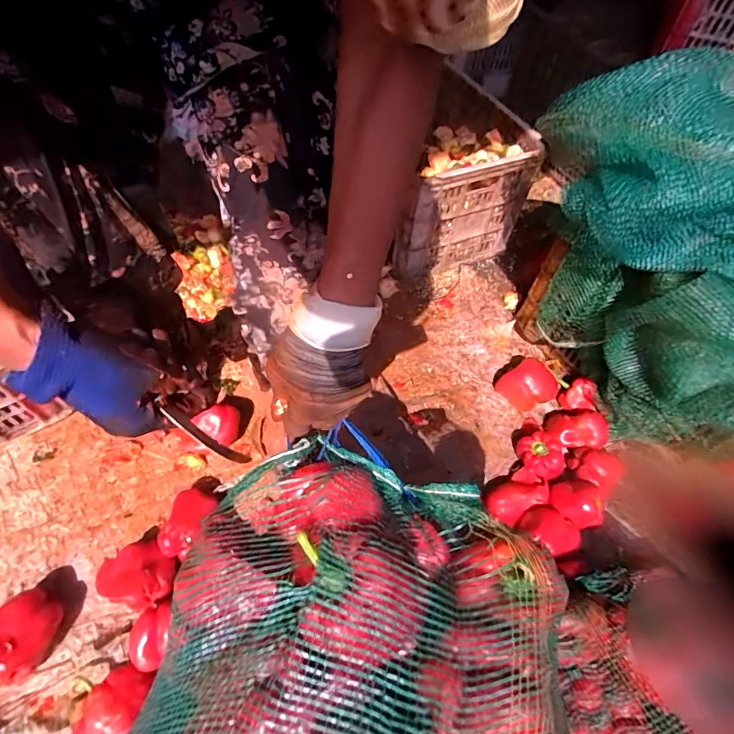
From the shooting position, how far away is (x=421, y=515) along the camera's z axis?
1.367 ft

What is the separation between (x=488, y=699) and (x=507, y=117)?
1.125 m

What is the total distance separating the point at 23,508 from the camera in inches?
28.87

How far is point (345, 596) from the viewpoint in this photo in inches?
12.63

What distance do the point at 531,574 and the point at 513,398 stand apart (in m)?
0.551

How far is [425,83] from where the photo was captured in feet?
1.008

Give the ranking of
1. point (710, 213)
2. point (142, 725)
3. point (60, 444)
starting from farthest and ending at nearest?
point (60, 444) → point (710, 213) → point (142, 725)

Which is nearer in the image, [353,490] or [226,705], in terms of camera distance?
[226,705]

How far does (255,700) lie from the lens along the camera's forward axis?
0.986 ft

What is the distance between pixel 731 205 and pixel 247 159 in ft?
1.935

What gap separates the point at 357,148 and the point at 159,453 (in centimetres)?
69.0

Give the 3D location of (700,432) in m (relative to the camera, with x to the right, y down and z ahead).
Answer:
(0.595, 0.118, 0.778)

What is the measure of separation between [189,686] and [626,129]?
78.5 centimetres

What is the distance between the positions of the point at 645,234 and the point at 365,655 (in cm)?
59.2

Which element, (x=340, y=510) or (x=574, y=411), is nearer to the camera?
(x=340, y=510)

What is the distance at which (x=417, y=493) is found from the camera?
0.443 metres

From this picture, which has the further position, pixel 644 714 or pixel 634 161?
pixel 634 161

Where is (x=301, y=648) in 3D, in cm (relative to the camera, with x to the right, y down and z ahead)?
(-4.6, 19.8, 30.7)

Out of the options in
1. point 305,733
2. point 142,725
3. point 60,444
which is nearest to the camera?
point 305,733

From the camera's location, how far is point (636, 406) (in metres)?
0.747

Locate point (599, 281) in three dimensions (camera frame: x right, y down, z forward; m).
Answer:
(0.396, -0.145, 0.741)

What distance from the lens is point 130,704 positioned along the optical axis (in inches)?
21.42

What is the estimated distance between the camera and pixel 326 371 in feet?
1.182
